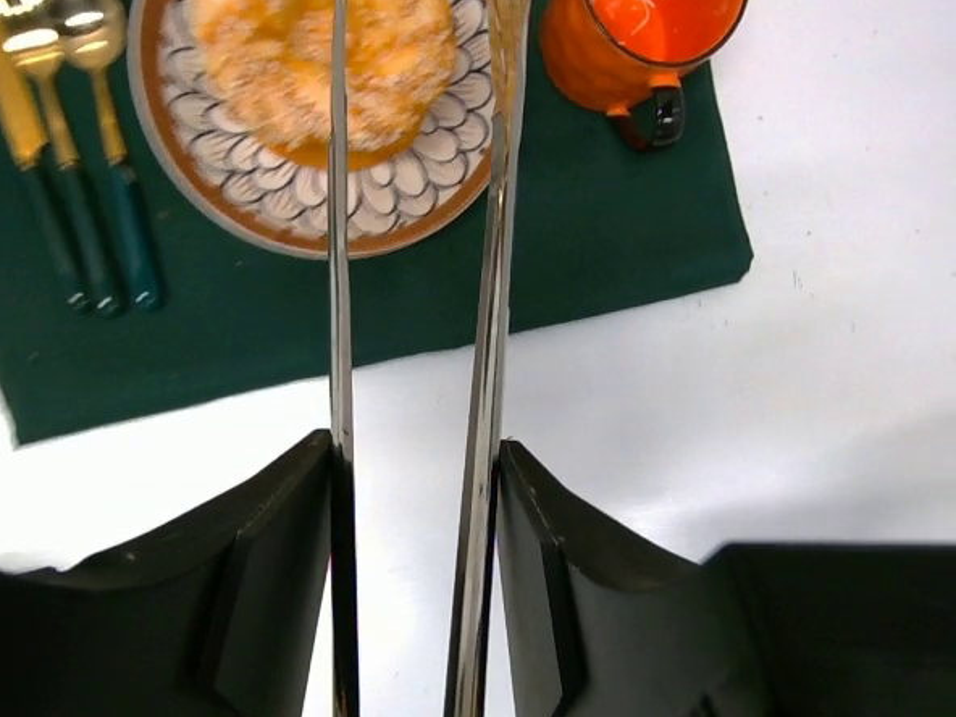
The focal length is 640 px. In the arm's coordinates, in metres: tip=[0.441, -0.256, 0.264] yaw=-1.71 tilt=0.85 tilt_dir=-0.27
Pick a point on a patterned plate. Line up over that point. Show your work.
Patterned plate: at (265, 197)
Where the gripper would land: (373, 388)
Gap right in the image ≈ -0.061 m
Gap up in the image ≈ 0.109 m
Image right, in the arm's axes = (cos(yaw), sin(yaw)) = (cos(-1.71), sin(-1.71)) = (-0.139, -0.990)
Image up, in the arm's axes = (-sin(yaw), cos(yaw)) = (0.990, -0.139)
Move = gap right · image right + gap up · image up = -0.061 · (-0.139, -0.990) + 0.109 · (0.990, -0.139) = (0.116, 0.045) m
Target = tip + move = (0.441, -0.256) + (0.116, 0.045) = (0.557, -0.211) m
Distance to move = √(0.116² + 0.045²) = 0.124 m
Lined up to begin with (within 0.02 m)? 0.124 ≥ 0.02, so no
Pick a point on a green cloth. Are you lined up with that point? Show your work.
Green cloth: at (620, 230)
Where the gripper would land: (373, 388)
Gap right in the image ≈ 0.152 m
Gap up in the image ≈ 0.099 m
Image right, in the arm's axes = (cos(yaw), sin(yaw)) = (cos(-1.71), sin(-1.71)) = (-0.139, -0.990)
Image up, in the arm's axes = (-sin(yaw), cos(yaw)) = (0.990, -0.139)
Move = gap right · image right + gap up · image up = 0.152 · (-0.139, -0.990) + 0.099 · (0.990, -0.139) = (0.077, -0.164) m
Target = tip + move = (0.441, -0.256) + (0.077, -0.164) = (0.518, -0.420) m
Distance to move = √(0.077² + (-0.164)²) = 0.181 m
Lined up (within 0.02 m)? 0.181 ≥ 0.02, so no
